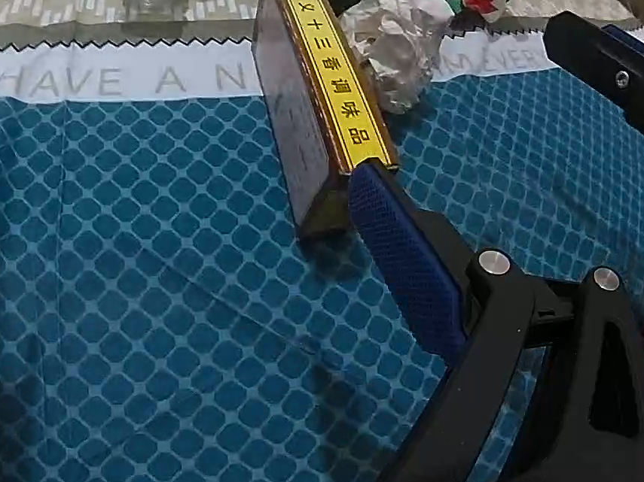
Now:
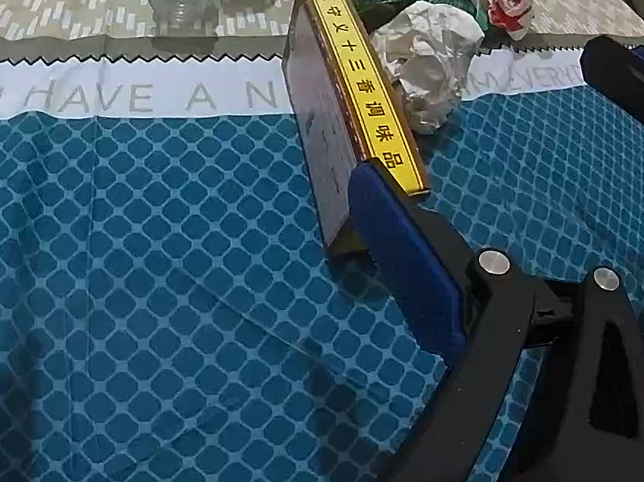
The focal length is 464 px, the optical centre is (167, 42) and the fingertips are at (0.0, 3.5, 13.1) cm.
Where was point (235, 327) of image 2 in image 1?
[206, 308]
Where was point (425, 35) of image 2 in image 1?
[393, 14]
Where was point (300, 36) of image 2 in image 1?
[268, 17]
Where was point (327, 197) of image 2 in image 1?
[296, 176]
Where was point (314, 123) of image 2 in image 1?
[282, 103]
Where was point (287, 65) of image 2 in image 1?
[256, 47]
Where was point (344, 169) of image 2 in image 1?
[311, 147]
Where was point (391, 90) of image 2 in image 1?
[359, 69]
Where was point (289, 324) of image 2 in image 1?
[261, 305]
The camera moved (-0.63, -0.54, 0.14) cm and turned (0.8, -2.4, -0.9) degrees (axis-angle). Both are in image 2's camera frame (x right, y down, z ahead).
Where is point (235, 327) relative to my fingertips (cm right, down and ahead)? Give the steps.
Same point in image 1: (206, 308)
Lens distortion: too large to triangulate
Depth by eye ≈ 15.3 cm
Right of the camera ≈ 2.6 cm
Down from the camera ≈ 11.0 cm
Offset = (right, down, depth) - fingertips = (2.6, 11.0, 15.3) - (0.0, 3.5, 13.1) = (2.6, 7.5, 2.2) cm
Between the fingers? no
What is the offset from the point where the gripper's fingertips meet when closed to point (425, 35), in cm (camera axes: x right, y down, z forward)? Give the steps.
Same point in image 1: (393, 14)
Lens distortion: too large to triangulate
Depth by eye ≈ 19.7 cm
Right of the camera ≈ 12.3 cm
Down from the camera ≈ -0.3 cm
Offset = (right, down, depth) - fingertips = (12.3, -0.3, 19.7) - (0.0, 3.5, 13.1) = (12.3, -3.8, 6.6) cm
Between the fingers? no
